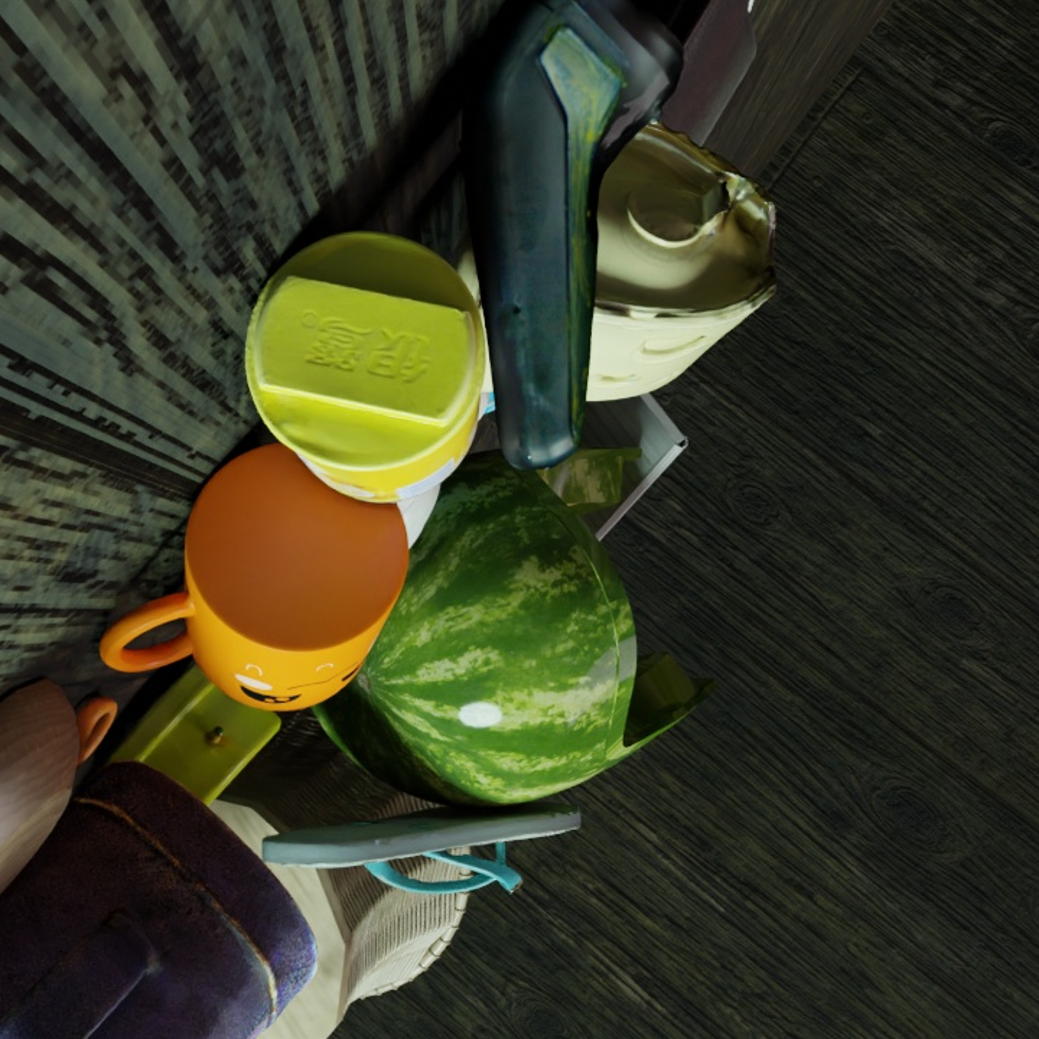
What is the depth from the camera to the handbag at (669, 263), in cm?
50.6
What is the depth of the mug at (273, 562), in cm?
49.5
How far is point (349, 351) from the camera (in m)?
0.377
